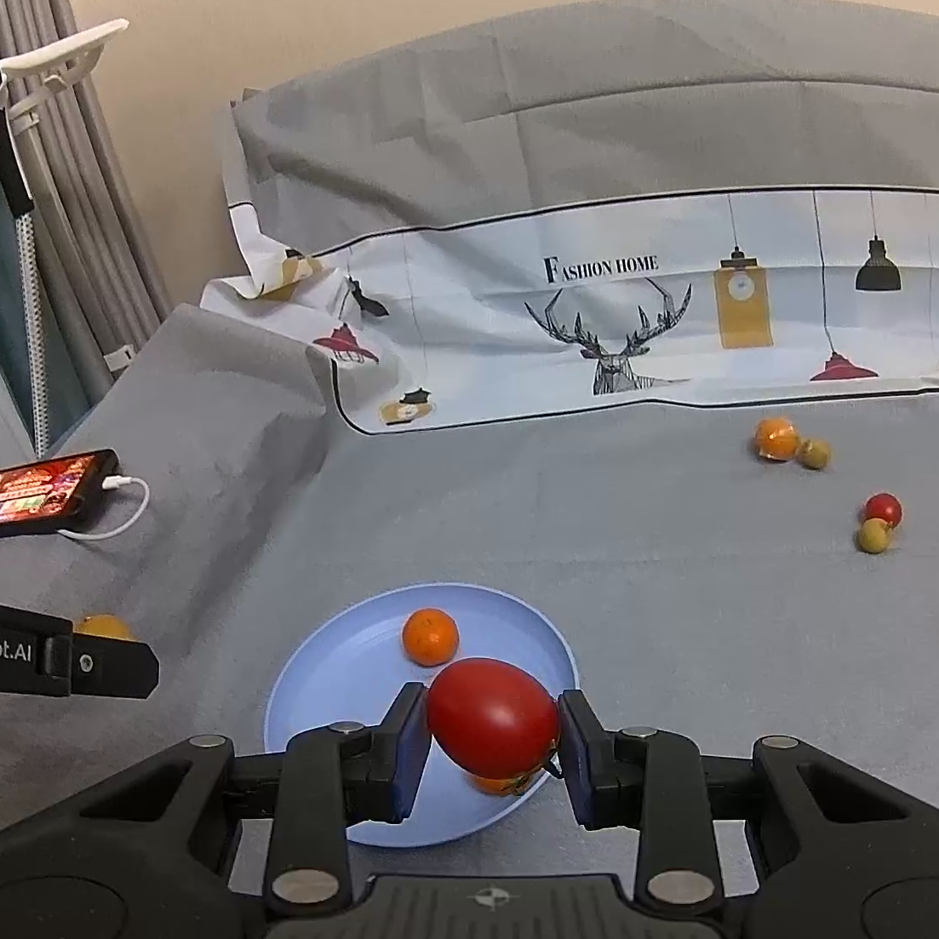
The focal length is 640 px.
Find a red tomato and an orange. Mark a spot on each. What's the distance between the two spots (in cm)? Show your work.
Red tomato: at (493, 717), depth ≈ 12.7 cm
Orange: at (432, 632), depth ≈ 41.0 cm
Gap across the image ≈ 4.5 cm
Depth gap = 41.0 - 12.7 = 28.3 cm
Total distance = sqrt(gap across the image^2 + depth gap^2) = sqrt(4.5^2 + 28.3^2) = 28.7 cm
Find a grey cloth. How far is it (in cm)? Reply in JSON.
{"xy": [639, 94], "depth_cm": 53.5}
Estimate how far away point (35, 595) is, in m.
0.325
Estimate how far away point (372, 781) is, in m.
0.094
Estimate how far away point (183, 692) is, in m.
0.413
